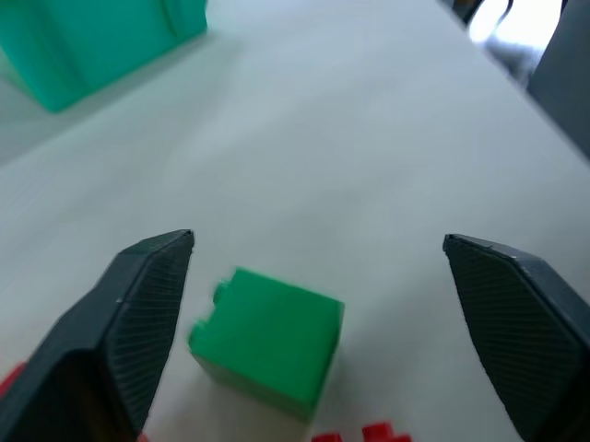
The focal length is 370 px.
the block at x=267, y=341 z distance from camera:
11 cm
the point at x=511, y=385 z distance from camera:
7 cm
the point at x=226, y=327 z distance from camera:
11 cm
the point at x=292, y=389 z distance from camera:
10 cm
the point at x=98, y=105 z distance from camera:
26 cm
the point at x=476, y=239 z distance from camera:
9 cm
